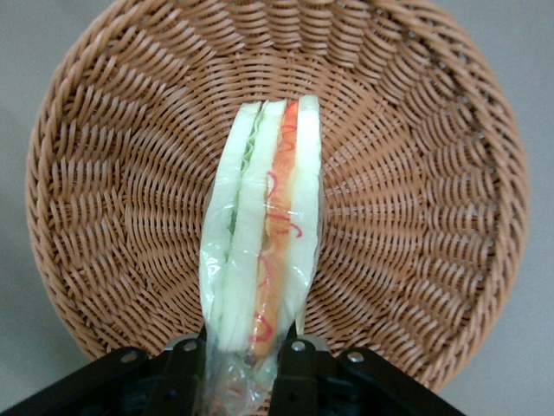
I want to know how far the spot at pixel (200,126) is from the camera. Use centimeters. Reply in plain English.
In camera coordinates, the spot at pixel (200,126) has a depth of 22.9 centimeters.
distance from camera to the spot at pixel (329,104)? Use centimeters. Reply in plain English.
The spot at pixel (329,104) has a depth from the camera of 21.7 centimeters.
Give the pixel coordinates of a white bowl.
I'd need a view that shows the white bowl, and this one doesn't.
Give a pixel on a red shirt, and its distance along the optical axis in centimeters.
I don't see a red shirt.
